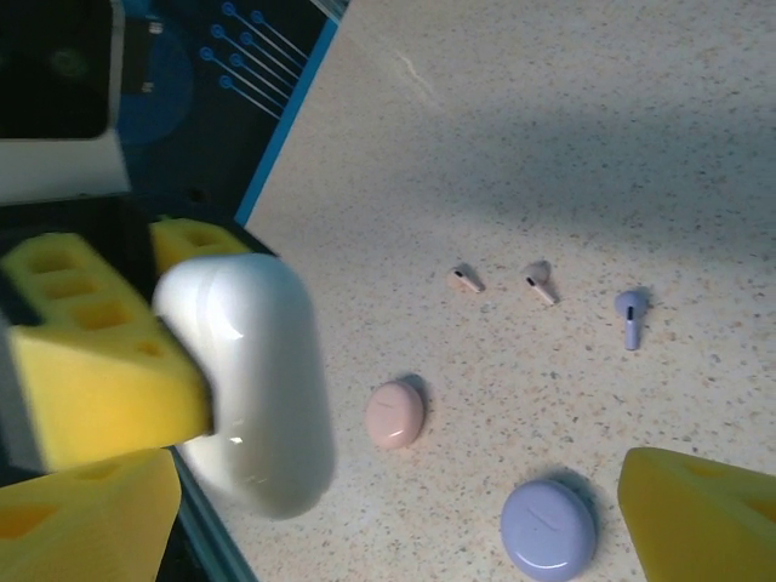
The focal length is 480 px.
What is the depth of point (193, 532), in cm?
49.5
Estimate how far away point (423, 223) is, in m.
0.418
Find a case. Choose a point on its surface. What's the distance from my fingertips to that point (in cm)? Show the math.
Where the fingertips would meet: at (396, 472), depth ≈ 9.3 cm
Case: at (249, 376), depth ≈ 9.1 cm
Forward = object depth - fingertip depth = 9.1 - 9.3 = -0.2 cm
Right of the fingertips ≈ -2.8 cm
Down from the fingertips ≈ -1.9 cm
Distance = sqrt(forward^2 + right^2 + down^2) = sqrt((-0.2)^2 + (-2.8)^2 + (-1.9)^2) = 3.4 cm
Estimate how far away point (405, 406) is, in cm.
33.7
